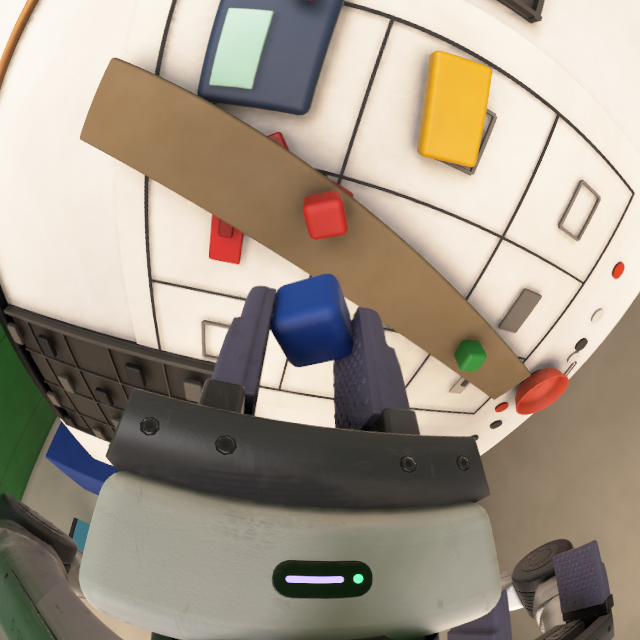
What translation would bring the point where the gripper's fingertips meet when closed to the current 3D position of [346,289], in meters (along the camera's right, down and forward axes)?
(0.029, -0.032, 0.128)

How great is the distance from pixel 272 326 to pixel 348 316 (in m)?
0.033

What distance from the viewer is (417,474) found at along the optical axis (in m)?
0.062

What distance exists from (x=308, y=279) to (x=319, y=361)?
0.110 ft

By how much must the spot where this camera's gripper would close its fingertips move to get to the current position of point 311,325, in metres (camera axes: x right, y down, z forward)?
(0.002, -0.003, -0.028)

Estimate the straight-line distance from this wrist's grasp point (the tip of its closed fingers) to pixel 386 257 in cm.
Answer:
13.6

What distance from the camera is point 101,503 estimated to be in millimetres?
38

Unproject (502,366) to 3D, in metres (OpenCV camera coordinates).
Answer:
(0.249, 0.063, 0.342)

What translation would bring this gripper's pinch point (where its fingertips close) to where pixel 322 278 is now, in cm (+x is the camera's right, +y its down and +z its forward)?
(0.6, -2.1, -1.6)

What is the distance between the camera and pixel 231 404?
7.0 centimetres

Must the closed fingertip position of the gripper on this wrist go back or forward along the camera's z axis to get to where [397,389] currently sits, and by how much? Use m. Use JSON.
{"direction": "back", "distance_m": 0.041}

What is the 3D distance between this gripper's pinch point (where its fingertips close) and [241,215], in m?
0.129

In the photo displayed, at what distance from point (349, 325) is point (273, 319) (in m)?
0.031

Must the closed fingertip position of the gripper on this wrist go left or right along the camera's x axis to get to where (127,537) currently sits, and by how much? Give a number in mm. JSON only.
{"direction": "left", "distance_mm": 29}

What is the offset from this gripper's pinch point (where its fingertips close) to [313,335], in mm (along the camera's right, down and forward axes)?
(3, 1, -25)

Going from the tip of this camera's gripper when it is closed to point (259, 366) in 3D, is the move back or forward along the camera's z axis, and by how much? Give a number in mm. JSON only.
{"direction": "back", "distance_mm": 46}

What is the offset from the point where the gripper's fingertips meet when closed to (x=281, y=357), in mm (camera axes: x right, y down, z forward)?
(-43, 42, 231)

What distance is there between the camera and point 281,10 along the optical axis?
12.0cm

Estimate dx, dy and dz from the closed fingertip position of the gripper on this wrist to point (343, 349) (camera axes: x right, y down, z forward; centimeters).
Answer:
(1.4, 0.7, -2.0)

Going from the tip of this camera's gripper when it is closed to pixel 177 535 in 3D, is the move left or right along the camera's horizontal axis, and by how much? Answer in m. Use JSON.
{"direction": "left", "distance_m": 0.020}
